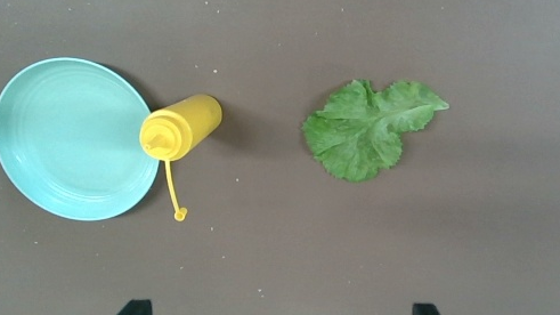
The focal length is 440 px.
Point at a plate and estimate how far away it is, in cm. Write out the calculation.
Pixel: (67, 116)
Opposite edges: (59, 58), (87, 219)
Apparent size = √((87 - 59)² + (219 - 58)²) = 163 px
Real size ≈ 19.7 cm
Depth = focal length × real size / apparent size = 440 × 19.7 / 163 = 53.2 cm
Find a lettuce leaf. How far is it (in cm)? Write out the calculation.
Pixel: (351, 136)
Opposite edges: (325, 167), (411, 81)
Apparent size = √((411 - 325)² + (167 - 81)²) = 122 px
Real size ≈ 14.6 cm
Depth = focal length × real size / apparent size = 440 × 14.6 / 122 = 52.7 cm
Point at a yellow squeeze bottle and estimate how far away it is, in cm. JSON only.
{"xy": [179, 127], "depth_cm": 39.2}
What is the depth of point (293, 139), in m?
0.54
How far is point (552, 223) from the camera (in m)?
0.56
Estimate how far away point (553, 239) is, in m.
0.57
